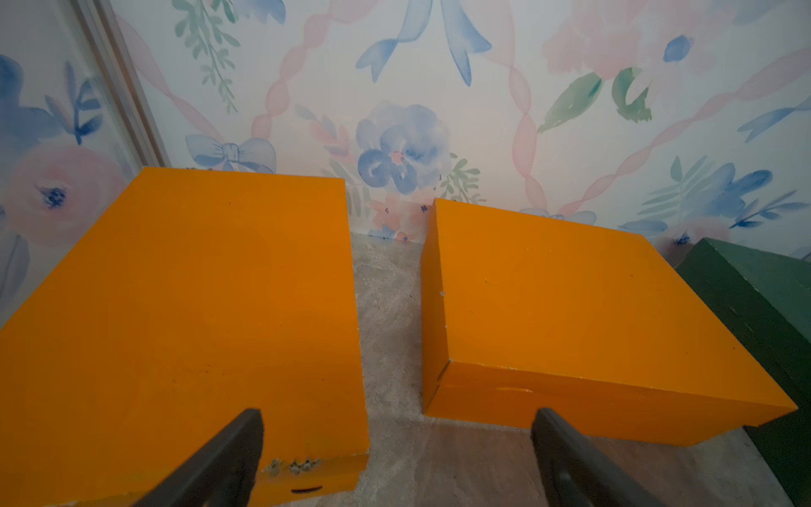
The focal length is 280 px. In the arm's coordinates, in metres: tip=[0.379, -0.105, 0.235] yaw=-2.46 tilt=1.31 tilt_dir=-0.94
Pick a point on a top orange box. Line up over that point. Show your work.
Top orange box: pixel (564, 321)
Where the gripper would land: (368, 495)
Gap right in the image: about 0.189 m
Gap up in the image: about 0.138 m
Image right, in the arm's axes = (cos(yaw), sin(yaw)) = (cos(-2.46), sin(-2.46)) = (-0.777, -0.630)
Image up, in the arm's axes = (-sin(yaw), cos(yaw)) = (0.630, -0.777)
Move = gap right * image right + gap up * image up = 0.189 * (-0.777, -0.630) + 0.138 * (0.630, -0.777) = (-0.060, -0.226) m
New position = tip + move = (0.379, -0.105) + (-0.060, -0.226) = (0.319, -0.331) m
Length of the move = sqrt((-0.060)^2 + (-0.226)^2) = 0.234 m
Lined up before the move (within 0.02 m)? 0.234 >= 0.02, so no
